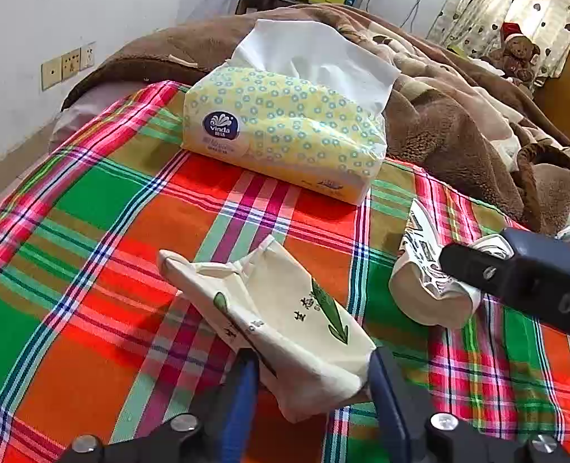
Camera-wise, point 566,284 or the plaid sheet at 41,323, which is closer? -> point 566,284
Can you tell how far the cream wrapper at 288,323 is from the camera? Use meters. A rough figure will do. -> roughly 0.12 meters
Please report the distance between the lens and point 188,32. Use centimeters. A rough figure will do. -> roughly 39 centimeters
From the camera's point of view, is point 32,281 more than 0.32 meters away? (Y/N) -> N
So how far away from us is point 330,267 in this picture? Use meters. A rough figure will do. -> roughly 0.19 meters
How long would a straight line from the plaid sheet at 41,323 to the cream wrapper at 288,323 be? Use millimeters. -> roughly 111 millimeters
